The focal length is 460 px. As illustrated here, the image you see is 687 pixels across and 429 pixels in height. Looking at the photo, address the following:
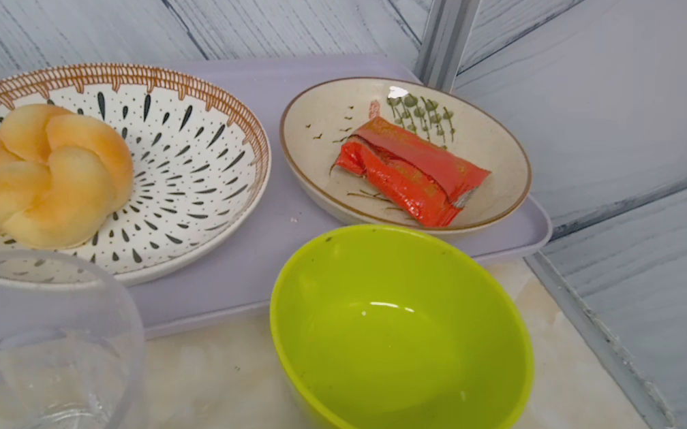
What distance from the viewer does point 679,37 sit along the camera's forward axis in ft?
1.045

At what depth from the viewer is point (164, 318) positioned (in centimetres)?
21.5

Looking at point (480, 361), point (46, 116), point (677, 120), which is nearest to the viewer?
point (480, 361)

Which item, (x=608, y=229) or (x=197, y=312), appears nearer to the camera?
(x=197, y=312)

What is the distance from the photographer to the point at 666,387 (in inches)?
11.95

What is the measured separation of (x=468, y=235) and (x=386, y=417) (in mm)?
119

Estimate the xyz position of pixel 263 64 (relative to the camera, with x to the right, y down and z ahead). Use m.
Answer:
(-0.074, -0.124, 0.417)

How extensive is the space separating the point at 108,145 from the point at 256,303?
0.122 meters

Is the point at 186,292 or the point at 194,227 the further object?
the point at 194,227

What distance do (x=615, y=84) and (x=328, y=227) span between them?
23.0cm

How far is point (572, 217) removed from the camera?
14.50 inches

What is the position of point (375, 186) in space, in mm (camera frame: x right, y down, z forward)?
(20, -16, 322)

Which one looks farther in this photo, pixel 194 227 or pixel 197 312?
pixel 194 227

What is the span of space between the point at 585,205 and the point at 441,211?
0.424 ft

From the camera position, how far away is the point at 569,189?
14.70 inches

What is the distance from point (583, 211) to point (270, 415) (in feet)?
0.910

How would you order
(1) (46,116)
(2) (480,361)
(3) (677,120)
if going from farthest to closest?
1. (3) (677,120)
2. (1) (46,116)
3. (2) (480,361)

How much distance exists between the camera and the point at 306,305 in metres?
0.218

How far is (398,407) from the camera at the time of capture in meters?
0.214

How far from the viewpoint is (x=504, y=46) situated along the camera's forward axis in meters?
0.437

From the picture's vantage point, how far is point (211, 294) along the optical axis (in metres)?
0.235

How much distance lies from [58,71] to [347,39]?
0.256m

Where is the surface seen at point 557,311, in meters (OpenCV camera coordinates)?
(0.129, 0.057, 0.289)
